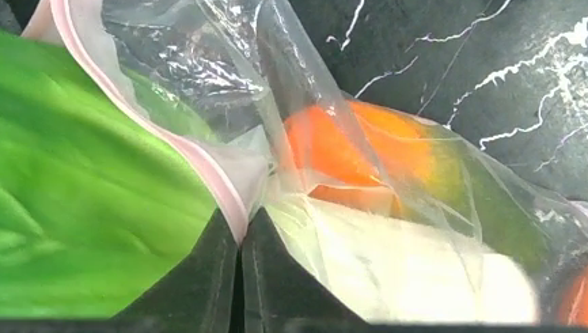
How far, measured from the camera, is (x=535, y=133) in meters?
0.274

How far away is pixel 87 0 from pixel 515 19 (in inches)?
7.87

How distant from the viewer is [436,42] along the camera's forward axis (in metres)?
0.285

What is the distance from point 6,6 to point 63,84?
0.281 meters

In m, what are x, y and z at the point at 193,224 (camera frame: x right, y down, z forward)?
(-0.025, 0.014, 0.145)

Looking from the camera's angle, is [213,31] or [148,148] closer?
[148,148]

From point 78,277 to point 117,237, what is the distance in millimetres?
13

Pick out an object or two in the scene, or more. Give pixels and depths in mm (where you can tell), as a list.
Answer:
- pink zip strip (212,173): 124 mm
- clear crinkly zip-top bag (215,40)

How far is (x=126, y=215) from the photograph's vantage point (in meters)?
0.138

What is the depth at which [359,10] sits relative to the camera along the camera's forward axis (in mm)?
295

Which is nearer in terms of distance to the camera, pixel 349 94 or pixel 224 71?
pixel 224 71

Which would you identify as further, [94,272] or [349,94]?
[349,94]

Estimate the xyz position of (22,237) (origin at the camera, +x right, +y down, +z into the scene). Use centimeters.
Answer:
(-6.0, 1.6, 12.6)

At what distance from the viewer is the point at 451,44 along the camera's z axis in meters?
0.283

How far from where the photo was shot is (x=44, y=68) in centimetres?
13.8

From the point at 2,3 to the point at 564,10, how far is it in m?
0.332

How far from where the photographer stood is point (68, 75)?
0.141 m

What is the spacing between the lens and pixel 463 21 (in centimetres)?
28.0
